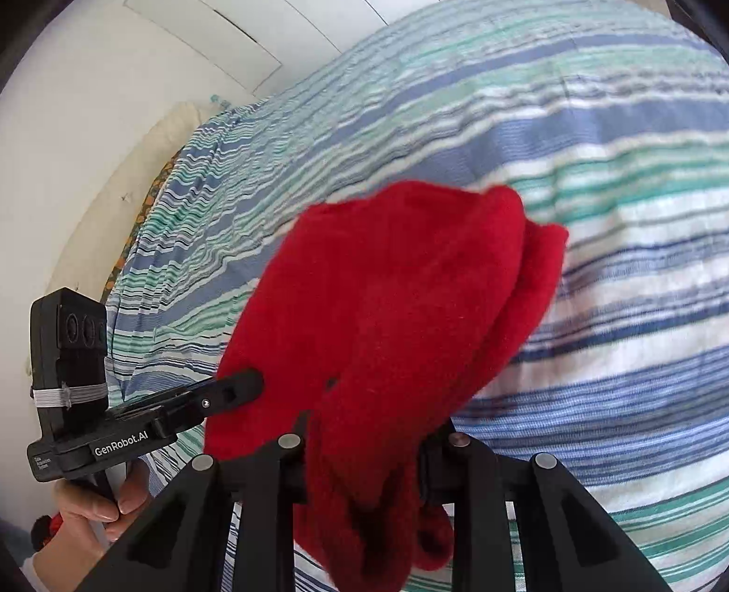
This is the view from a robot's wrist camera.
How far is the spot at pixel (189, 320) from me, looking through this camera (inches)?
About 18.6 in

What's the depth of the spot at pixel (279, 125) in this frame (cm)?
About 78.1 cm

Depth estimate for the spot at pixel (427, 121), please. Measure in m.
About 0.256 m

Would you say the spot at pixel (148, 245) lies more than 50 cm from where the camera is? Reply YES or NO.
YES

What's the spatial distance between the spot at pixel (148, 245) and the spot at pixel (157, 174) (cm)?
About 50.3 cm

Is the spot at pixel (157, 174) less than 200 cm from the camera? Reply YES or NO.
YES

